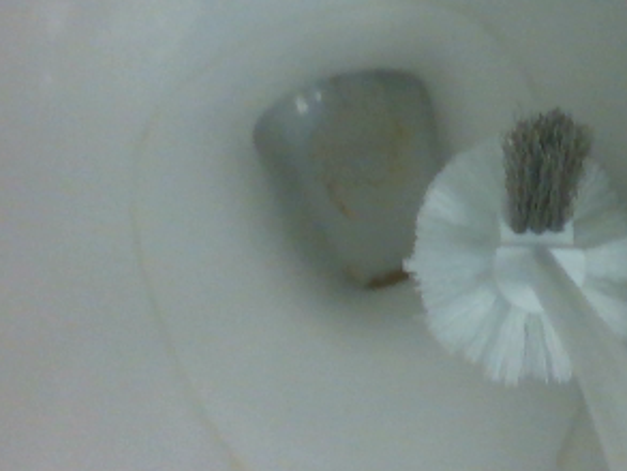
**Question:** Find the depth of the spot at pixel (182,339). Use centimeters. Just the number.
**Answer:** 50.4

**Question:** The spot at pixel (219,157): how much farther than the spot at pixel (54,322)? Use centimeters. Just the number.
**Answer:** 7.9

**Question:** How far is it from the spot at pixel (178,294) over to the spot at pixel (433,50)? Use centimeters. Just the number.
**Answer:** 13.9

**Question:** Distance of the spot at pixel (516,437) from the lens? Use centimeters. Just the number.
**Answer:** 48.1

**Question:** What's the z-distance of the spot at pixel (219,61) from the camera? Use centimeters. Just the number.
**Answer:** 50.7

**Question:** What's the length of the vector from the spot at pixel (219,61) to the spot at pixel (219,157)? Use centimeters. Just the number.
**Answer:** 4.9

